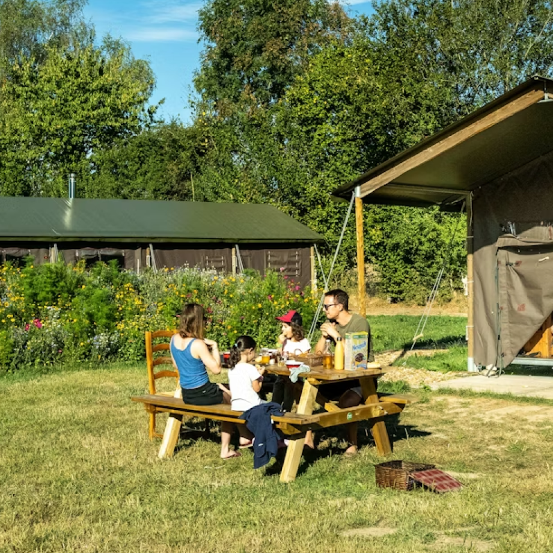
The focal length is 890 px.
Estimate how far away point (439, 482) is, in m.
6.027
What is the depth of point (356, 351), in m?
7.125
